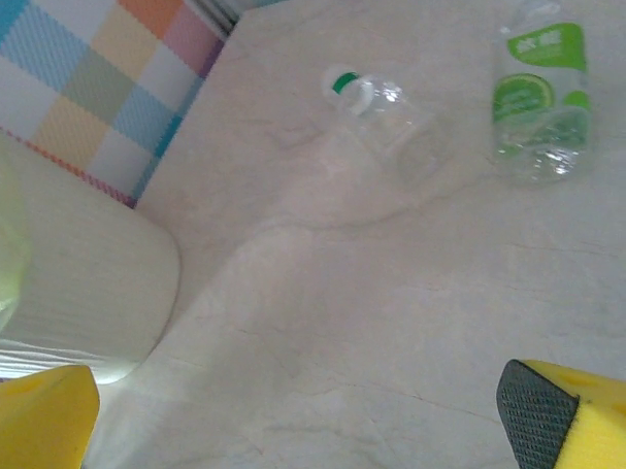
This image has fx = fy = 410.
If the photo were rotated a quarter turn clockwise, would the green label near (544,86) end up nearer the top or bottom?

Bottom.

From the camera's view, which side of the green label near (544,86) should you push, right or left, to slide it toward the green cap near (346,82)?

Right.

